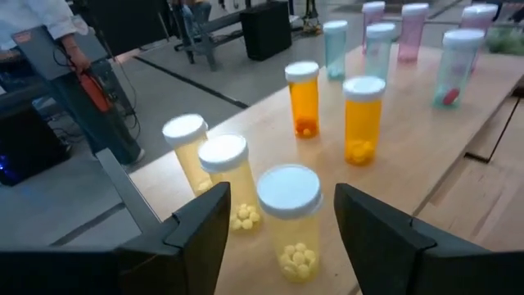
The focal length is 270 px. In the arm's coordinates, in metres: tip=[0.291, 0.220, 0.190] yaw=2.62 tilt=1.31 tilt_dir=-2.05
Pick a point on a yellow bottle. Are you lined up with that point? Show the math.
Yellow bottle: at (291, 221)
Spot straight below the gripper: (290, 210)
Gap right in the picture ≈ -0.001 m
Gap up in the picture ≈ -0.003 m
Picture right, in the arm's axes = (cos(yaw), sin(yaw)) = (cos(2.62), sin(2.62)) = (-0.867, 0.498)
Picture up, in the arm's axes = (-sin(yaw), cos(yaw)) = (-0.498, -0.867)
Move = gap right * picture right + gap up * picture up = -0.001 * (-0.867, 0.498) + (-0.003) * (-0.498, -0.867) = (0.002, 0.002) m
Goal = tip + move = (0.291, 0.220) + (0.002, 0.002) = (0.293, 0.222) m
Distance to move = sqrt(0.002^2 + 0.002^2) = 0.003 m
Lined up (within 0.02 m)? 0.003 < 0.02, so yes
